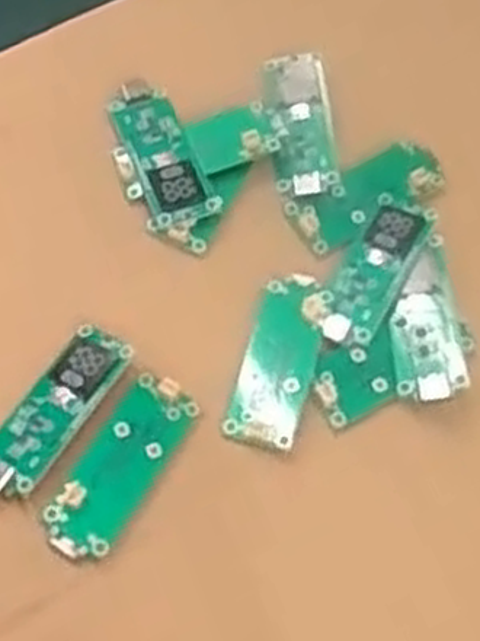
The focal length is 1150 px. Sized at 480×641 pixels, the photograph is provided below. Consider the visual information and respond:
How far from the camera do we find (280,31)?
14.47 inches

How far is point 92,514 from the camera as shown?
0.297 m

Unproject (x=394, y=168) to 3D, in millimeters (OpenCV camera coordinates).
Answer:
(47, -46, 350)

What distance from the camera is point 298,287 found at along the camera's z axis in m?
0.329

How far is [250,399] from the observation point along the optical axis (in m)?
0.315

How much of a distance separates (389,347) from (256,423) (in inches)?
1.72

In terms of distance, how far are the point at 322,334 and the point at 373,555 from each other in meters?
0.059

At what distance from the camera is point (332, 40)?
367mm

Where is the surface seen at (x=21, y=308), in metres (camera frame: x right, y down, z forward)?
(-0.062, -0.003, 0.325)

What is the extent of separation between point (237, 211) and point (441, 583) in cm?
11.5

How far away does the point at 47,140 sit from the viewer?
0.344m

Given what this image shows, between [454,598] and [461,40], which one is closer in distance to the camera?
[454,598]

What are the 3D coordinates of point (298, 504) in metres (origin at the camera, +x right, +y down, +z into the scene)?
(0.015, 0.047, 0.313)

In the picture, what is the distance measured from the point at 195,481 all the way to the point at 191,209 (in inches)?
3.04

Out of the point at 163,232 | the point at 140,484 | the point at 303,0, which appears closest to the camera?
the point at 140,484

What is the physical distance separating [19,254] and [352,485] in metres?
0.112

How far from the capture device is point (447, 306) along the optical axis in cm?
33.2

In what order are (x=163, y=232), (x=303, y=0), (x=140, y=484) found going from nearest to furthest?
(x=140, y=484)
(x=163, y=232)
(x=303, y=0)

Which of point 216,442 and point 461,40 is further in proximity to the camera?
point 461,40

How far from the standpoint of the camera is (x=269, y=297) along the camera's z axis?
33.0cm

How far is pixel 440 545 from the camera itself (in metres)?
0.325

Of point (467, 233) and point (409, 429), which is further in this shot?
point (467, 233)

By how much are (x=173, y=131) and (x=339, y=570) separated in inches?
5.19
